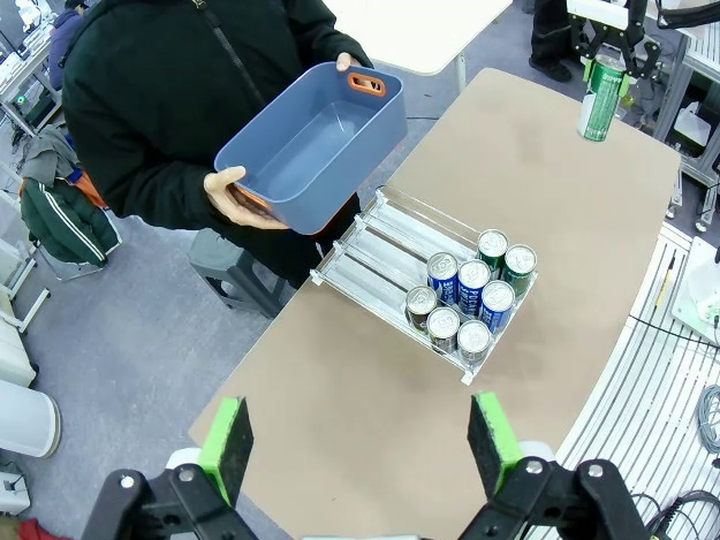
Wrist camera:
Question: What's the 3D distance point x=100, y=313 to the blue tub at pixel x=308, y=150? Tell me briefly.
Answer: Looks like 2.045m.

Question: How far does the camera sit from the blue tub at pixel x=308, y=150? Tell me briefly.
Answer: Its depth is about 0.690m.

Question: Am I right that point x=100, y=313 is closer to the camera than point x=358, y=477, or not?
Answer: no

Question: Does the camera see point x=44, y=264 from a shorter distance than point x=237, y=28?
Answer: no

Question: Please tell me the depth of point x=133, y=220 as seen from the camera. Tell me briefly.
Answer: Roughly 2.338m from the viewpoint.

Question: Which object has the greater depth, point x=42, y=134 or point x=101, y=17? Tell me briefly.
Answer: Point x=42, y=134 lies farther out.

Question: Could you work out the distance between point x=133, y=220 and point x=101, y=17? Tell me briefly.
Answer: About 2.128m apart.

